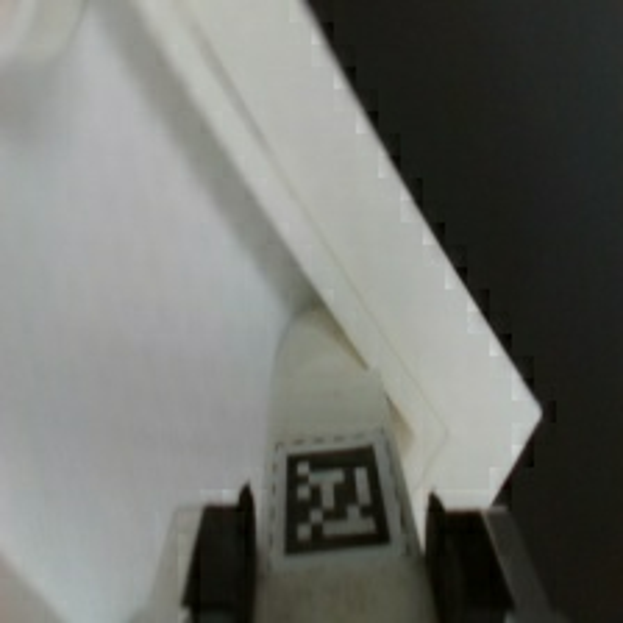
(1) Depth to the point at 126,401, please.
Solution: I'd say 0.153 m.
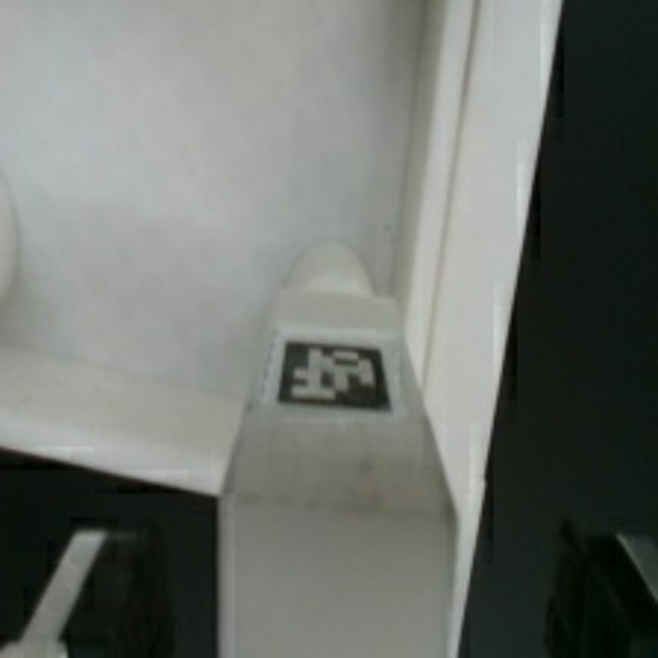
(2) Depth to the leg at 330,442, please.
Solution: I'd say 0.071 m.
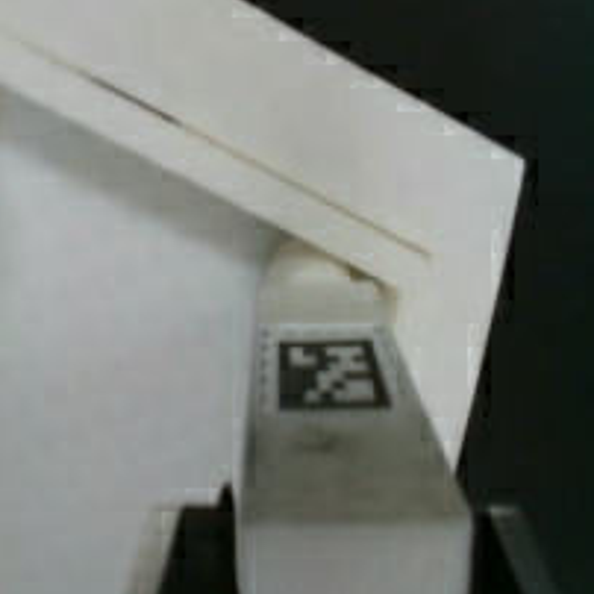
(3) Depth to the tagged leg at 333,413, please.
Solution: I'd say 0.075 m.
